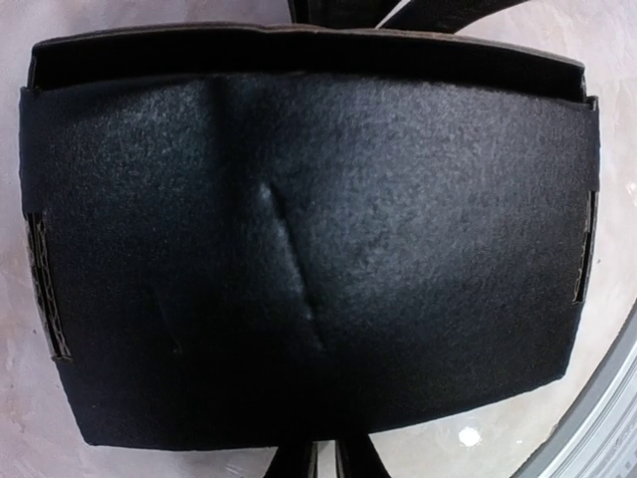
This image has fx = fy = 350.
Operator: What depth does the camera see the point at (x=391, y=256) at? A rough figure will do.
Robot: Somewhere near 6 centimeters.
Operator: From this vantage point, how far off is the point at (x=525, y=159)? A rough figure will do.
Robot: It's about 6 centimeters away.
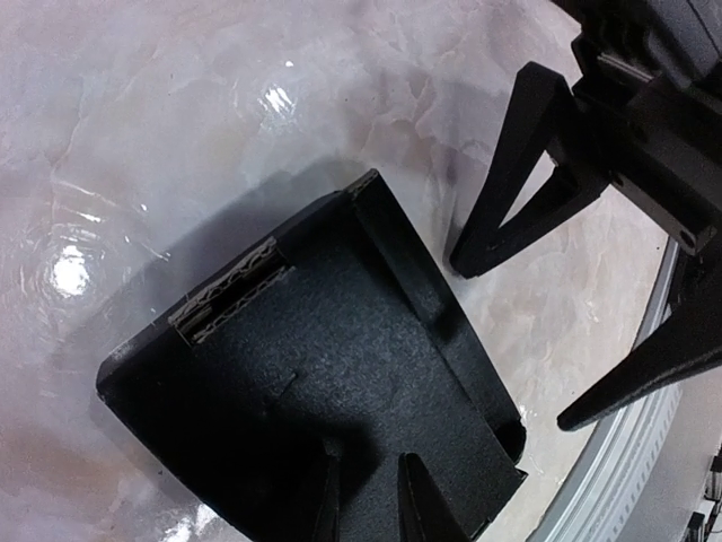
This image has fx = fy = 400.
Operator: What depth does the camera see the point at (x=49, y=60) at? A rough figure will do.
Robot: Somewhere near 8 centimeters.
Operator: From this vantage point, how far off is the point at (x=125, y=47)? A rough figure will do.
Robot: It's about 9 centimeters away.
